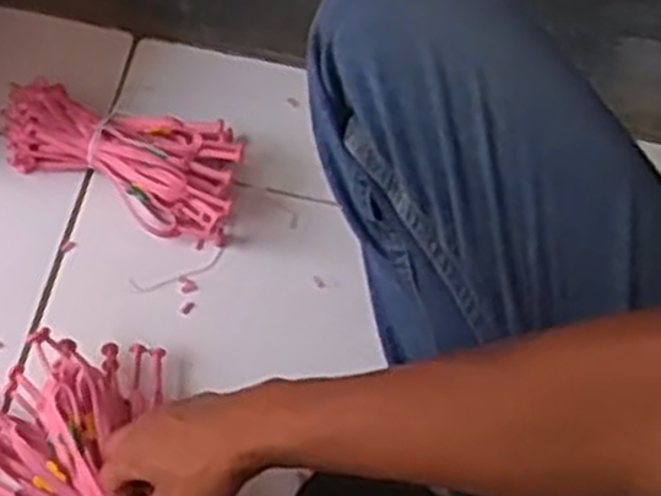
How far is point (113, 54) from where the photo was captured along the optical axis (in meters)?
0.86

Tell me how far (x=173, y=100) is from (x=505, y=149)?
1.426 feet

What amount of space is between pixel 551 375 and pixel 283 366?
36.0 cm

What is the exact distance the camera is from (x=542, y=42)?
49.1 centimetres

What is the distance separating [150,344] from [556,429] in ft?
1.28

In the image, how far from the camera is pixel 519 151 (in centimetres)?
48.5

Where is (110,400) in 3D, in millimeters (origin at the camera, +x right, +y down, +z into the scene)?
(-153, 106, 675)

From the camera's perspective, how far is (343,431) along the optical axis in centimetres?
51.2

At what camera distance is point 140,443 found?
597 millimetres

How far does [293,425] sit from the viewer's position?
53.0cm

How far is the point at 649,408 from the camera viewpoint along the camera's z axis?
0.42 m

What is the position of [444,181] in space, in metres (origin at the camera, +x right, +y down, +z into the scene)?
(0.054, -0.034, 0.493)

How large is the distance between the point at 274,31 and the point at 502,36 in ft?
1.31

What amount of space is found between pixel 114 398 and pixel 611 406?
37.2 centimetres

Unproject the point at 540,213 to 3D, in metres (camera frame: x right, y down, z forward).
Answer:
(0.097, -0.018, 0.490)

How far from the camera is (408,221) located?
507 mm

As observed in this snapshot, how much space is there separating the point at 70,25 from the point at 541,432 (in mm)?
604

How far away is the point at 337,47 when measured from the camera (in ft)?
1.67
